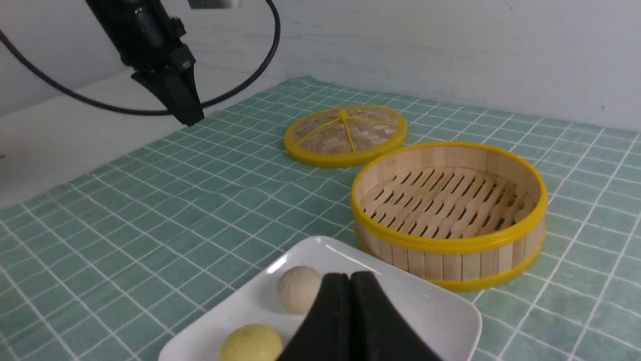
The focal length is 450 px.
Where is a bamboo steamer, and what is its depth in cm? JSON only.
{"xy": [450, 197], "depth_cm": 59.7}
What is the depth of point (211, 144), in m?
0.94
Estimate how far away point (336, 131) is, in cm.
80.0
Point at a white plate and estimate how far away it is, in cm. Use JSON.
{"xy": [439, 314], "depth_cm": 45.6}
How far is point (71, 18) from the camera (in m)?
1.31
